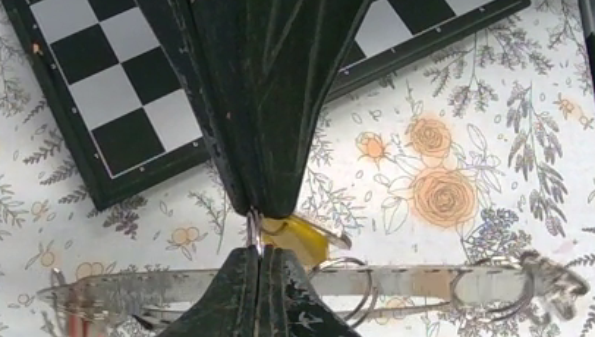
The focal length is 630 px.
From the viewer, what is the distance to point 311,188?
39.7 centimetres

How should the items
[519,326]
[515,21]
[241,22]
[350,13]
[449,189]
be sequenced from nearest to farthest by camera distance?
1. [241,22]
2. [350,13]
3. [519,326]
4. [449,189]
5. [515,21]

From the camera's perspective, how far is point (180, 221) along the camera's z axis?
0.384 m

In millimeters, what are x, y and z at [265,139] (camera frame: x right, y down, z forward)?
(-7, -6, 145)

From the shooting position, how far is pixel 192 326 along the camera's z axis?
0.093 metres

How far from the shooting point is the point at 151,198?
0.389 meters

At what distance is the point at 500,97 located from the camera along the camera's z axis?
1.407ft

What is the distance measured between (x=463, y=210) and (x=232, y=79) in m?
0.288

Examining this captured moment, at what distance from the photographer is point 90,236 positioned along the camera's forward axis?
0.377 meters

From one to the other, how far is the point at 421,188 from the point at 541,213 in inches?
2.99

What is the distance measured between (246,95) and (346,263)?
0.832ft

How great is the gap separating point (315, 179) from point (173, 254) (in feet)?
0.326

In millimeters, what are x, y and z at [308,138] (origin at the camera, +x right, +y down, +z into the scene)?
(3, -7, 158)

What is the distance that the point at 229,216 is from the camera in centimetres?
38.7

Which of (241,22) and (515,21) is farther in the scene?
(515,21)

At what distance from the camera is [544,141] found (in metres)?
0.417

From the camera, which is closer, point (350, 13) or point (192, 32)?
point (192, 32)

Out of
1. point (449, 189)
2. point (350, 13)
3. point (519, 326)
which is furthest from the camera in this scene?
point (449, 189)

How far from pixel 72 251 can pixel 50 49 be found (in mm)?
133

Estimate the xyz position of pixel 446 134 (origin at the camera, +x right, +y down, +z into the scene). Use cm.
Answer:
(9.7, -2.2, 41.6)

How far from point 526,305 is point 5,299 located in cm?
30.6

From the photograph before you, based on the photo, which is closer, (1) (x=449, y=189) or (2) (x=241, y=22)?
(2) (x=241, y=22)

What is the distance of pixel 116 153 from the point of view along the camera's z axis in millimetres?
377
